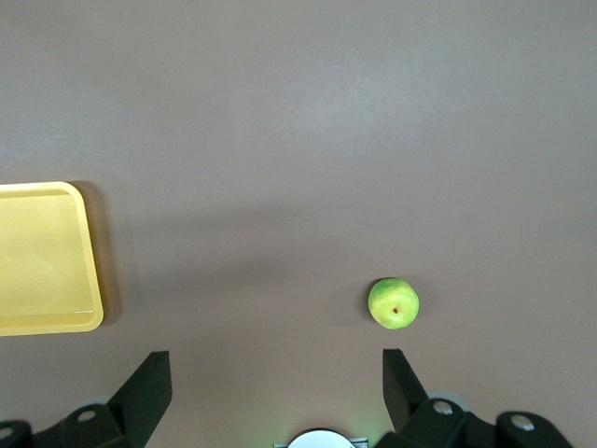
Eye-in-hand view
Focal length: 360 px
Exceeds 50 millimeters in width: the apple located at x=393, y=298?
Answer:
yes
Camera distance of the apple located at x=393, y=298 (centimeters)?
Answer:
57.9 centimeters
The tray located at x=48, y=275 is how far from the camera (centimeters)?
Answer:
63.6 centimeters
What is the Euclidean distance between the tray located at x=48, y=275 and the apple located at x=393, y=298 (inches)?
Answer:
23.6 inches
